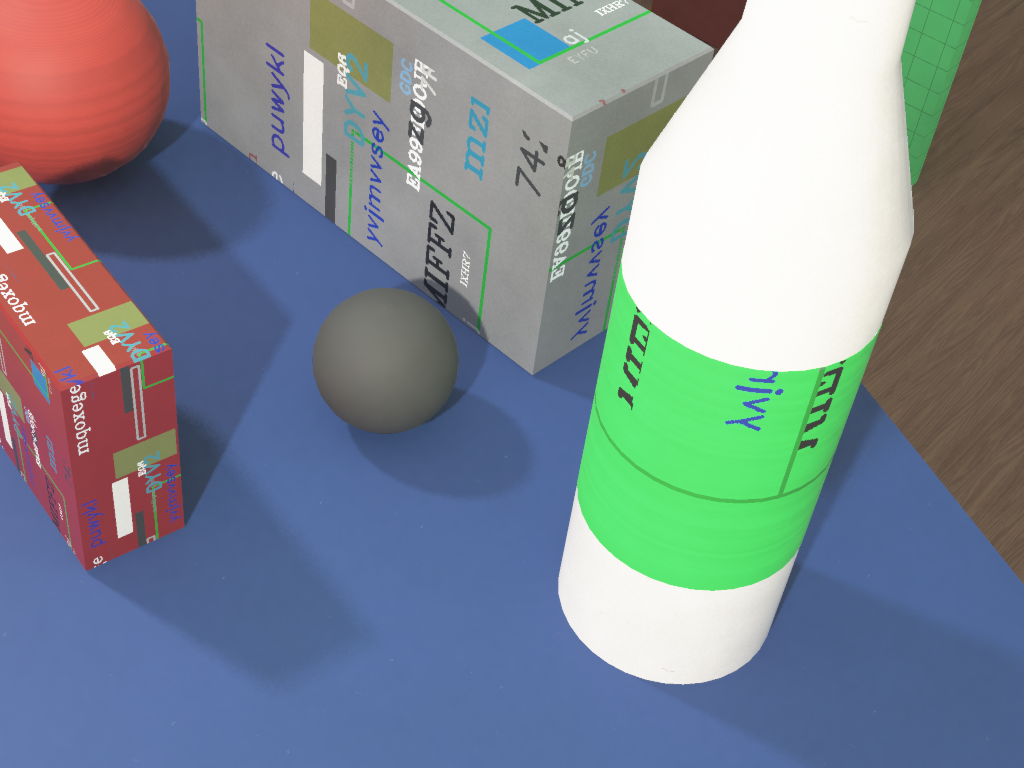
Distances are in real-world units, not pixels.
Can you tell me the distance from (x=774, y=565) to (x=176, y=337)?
0.20 m

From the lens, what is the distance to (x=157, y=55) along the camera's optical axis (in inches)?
19.84

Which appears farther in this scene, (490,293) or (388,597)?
(490,293)

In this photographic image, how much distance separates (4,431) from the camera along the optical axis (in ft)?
1.40

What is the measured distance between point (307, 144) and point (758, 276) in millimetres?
246

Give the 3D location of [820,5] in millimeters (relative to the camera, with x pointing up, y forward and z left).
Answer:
(69, 281, -57)

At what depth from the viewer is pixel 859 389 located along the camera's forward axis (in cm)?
49.4

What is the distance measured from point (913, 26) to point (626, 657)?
2080 millimetres

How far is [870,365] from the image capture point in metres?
2.16

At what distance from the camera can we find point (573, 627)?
413mm

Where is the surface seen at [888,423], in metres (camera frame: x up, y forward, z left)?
(-0.012, 0.484, -0.119)

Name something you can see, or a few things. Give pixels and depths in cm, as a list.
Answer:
- ball (385, 360): 42.8 cm

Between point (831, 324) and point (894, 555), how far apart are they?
14.8 centimetres

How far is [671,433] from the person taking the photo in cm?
34.4

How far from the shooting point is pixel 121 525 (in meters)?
0.41

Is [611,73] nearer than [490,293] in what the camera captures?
Yes

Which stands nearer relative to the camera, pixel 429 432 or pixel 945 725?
pixel 945 725

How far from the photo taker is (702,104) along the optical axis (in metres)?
0.31
